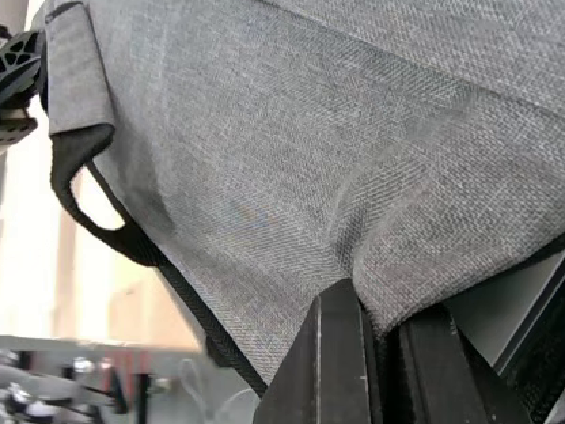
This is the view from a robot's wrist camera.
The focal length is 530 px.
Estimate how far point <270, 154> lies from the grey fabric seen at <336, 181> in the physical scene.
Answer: 2cm
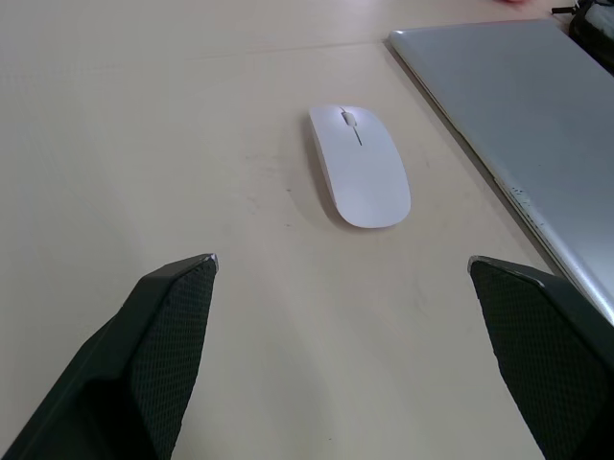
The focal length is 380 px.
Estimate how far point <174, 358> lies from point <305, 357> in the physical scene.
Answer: 11cm
